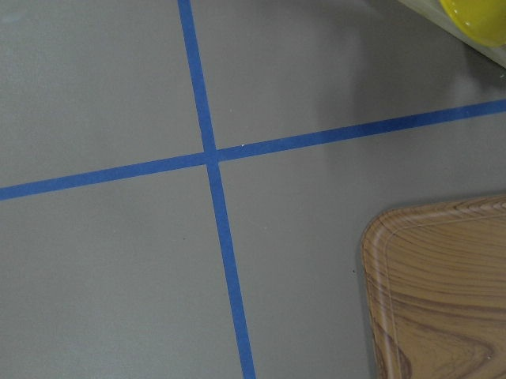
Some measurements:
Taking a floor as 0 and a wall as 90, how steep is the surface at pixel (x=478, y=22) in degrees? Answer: 49
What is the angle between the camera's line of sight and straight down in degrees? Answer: 2
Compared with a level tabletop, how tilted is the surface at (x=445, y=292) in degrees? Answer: 1
